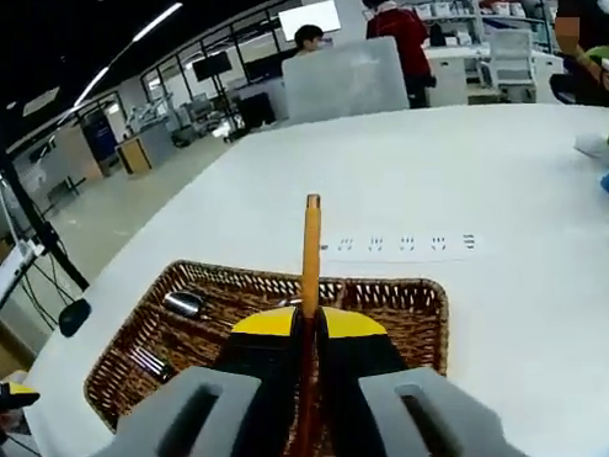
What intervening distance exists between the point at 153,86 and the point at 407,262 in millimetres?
6661

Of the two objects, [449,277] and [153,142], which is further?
[153,142]

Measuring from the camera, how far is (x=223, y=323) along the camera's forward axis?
0.30 metres

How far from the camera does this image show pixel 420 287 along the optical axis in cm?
22.1

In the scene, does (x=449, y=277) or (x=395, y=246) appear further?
(x=395, y=246)

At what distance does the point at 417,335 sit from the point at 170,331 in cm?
30.0

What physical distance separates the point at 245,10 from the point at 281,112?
283.7cm

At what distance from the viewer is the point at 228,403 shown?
5.0 centimetres

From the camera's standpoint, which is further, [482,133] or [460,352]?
[482,133]

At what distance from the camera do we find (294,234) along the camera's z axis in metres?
0.41

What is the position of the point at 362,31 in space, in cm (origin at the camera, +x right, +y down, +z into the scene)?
(106.6, -350.0, 362.5)

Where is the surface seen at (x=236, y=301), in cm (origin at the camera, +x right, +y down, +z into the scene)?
(-8.7, 9.6, 32.2)

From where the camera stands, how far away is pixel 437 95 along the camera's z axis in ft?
6.19

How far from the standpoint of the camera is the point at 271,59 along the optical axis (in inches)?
144.55

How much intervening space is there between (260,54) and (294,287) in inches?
220.80

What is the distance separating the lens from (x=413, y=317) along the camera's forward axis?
0.24m

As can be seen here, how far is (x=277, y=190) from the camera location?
0.54 meters

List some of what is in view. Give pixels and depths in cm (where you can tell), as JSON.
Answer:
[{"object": "chopstick", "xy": [310, 245]}, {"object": "wicker tray", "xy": [386, 299], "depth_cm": 25.0}]
